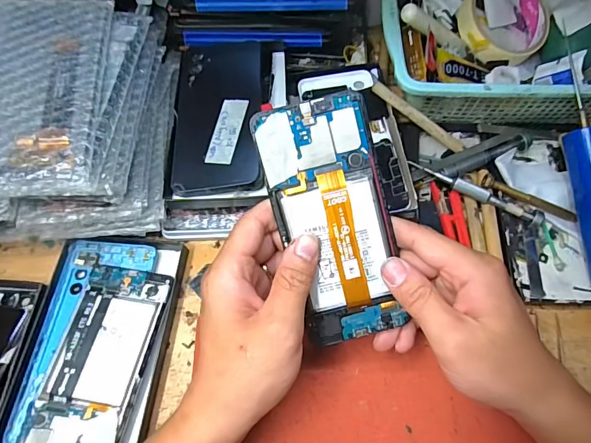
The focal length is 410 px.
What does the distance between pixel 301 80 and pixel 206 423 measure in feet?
1.03

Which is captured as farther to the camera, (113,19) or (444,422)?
(113,19)

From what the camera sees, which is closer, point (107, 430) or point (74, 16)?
point (107, 430)

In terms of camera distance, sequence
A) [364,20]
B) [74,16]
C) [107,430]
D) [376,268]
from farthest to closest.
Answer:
[364,20] > [74,16] > [107,430] > [376,268]

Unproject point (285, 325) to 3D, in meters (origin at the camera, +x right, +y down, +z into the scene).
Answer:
(-0.005, 0.059, 0.234)

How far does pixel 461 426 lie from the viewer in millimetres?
289

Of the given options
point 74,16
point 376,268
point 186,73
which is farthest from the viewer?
point 186,73

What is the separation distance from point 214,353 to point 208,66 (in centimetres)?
27.9

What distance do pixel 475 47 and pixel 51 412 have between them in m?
0.46

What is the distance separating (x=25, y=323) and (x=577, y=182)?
45.9 centimetres

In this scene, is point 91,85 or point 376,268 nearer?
point 376,268

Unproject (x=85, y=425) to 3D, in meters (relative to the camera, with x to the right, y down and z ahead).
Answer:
(-0.147, 0.144, 0.302)

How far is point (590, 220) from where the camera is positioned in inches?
12.25

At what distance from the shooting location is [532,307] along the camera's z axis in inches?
12.75

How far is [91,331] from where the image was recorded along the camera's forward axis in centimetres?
32.8

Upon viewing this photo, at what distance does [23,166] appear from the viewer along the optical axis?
27.4 centimetres

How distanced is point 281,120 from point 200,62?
19.3cm

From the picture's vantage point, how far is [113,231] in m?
0.35

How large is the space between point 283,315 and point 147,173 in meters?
0.18

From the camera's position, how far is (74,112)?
296 millimetres

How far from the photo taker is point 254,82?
382 mm

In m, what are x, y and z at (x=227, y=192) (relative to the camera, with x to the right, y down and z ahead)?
(-0.055, -0.025, 0.346)

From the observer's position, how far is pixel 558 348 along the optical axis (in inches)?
12.10
